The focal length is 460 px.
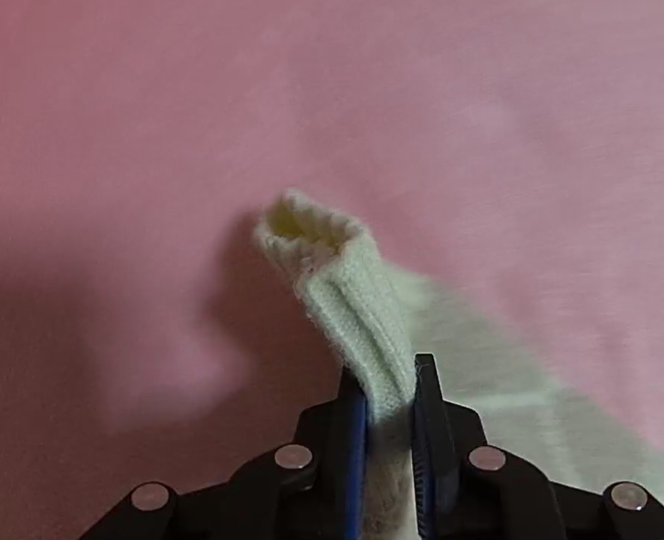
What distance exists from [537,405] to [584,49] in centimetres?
23.8

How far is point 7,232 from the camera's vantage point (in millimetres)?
134

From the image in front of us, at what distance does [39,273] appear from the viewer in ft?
0.44

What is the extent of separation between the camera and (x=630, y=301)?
0.20 metres

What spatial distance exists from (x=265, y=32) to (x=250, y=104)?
41 millimetres

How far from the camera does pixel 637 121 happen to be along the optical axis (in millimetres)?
245

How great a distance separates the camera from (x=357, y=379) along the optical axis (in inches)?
4.03

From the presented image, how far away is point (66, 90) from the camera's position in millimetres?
153

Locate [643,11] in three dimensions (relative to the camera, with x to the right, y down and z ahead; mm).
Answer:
(284, -241, 307)

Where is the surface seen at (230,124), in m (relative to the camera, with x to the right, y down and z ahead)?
(-0.040, -0.055, 0.168)

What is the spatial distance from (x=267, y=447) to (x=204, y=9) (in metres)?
0.18

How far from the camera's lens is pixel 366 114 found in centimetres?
18.6

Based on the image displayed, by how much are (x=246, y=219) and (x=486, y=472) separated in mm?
117

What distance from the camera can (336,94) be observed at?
184 mm

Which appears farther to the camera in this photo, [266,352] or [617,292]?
[617,292]

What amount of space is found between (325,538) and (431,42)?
0.720ft

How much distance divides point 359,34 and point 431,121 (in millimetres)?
55

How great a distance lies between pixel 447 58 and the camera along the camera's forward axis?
0.21 m

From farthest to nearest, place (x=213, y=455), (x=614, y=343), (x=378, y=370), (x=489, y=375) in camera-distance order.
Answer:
(x=614, y=343) → (x=489, y=375) → (x=213, y=455) → (x=378, y=370)

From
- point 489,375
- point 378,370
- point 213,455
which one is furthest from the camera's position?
point 489,375

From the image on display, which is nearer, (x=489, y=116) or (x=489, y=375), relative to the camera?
(x=489, y=375)

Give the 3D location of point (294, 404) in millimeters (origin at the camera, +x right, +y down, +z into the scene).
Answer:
(-12, 43, 144)

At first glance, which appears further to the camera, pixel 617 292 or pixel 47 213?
pixel 617 292
